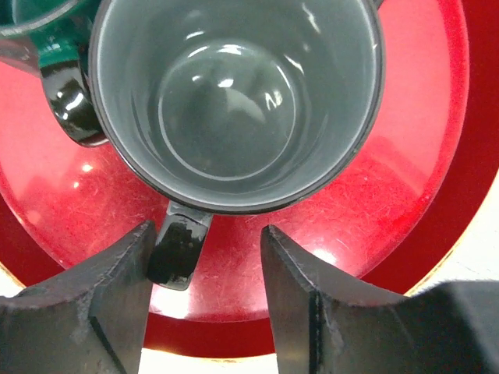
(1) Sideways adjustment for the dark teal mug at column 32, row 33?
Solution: Left 5.4 centimeters.
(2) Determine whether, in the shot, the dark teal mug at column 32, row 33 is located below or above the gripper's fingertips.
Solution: Above.
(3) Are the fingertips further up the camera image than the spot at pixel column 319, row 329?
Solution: Yes.
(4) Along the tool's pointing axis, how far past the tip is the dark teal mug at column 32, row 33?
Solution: 2.3 centimeters.
